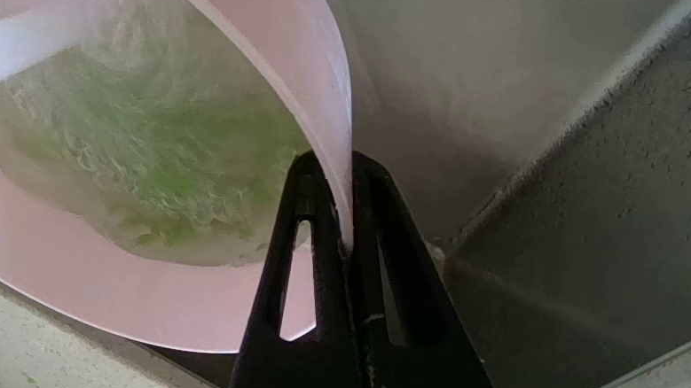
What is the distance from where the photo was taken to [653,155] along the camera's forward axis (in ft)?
0.994

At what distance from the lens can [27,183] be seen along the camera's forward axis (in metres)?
0.175

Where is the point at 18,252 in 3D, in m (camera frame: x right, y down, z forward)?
(-0.106, 0.019, 0.175)

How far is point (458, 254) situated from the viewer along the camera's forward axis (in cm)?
47.7

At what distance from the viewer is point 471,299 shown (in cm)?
41.8

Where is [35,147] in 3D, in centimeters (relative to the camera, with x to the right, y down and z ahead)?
(-9.7, -1.5, 16.8)

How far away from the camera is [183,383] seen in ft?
1.156

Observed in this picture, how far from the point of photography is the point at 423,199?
467 mm

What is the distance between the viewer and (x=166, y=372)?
0.351 m

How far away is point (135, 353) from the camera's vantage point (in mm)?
349

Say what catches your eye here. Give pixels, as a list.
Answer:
- sink [602, 7]
- pale pink bowl [6, 265]
